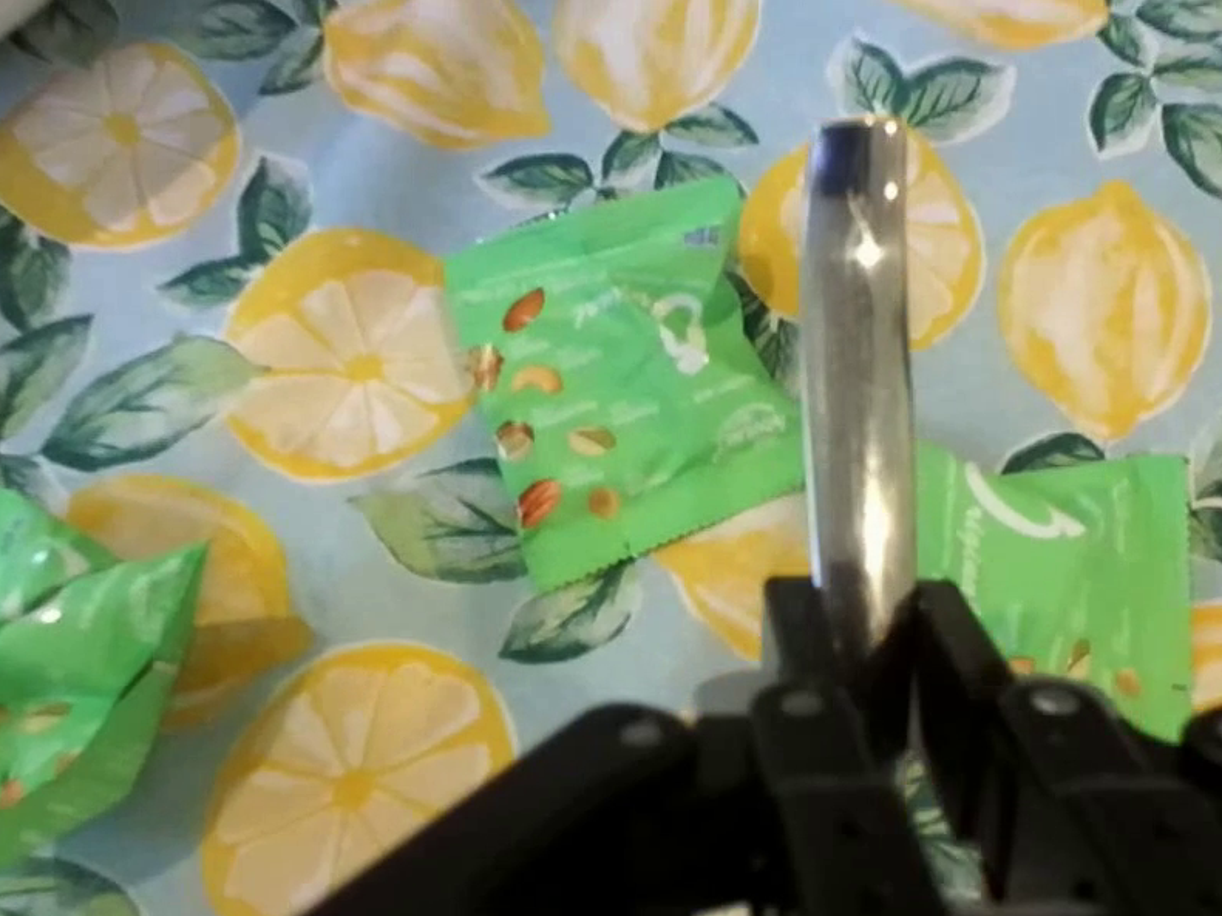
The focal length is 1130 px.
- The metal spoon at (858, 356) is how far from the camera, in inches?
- 6.3 in
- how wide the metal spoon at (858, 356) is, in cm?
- 1.6 cm
